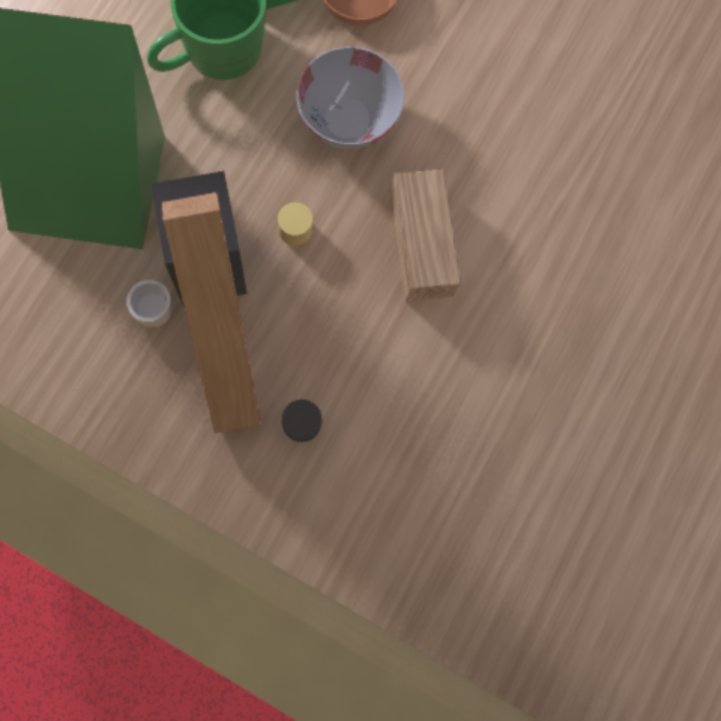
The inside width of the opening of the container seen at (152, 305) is 31 millimeters.
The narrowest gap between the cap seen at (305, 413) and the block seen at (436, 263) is 126 millimeters.
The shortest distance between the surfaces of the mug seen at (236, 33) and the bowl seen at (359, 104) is 51 millimeters.
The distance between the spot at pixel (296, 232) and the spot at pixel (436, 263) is 125 millimeters.
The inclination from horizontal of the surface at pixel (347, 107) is 0 degrees.
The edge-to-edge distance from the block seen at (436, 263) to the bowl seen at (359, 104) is 35 millimeters.
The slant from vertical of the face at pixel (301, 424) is 90 degrees.
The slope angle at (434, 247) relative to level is 0 degrees.
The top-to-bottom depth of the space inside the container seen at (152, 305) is 24 millimeters.
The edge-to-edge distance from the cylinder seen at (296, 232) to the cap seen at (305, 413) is 146 millimeters.
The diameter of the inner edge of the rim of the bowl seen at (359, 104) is 94 millimeters.
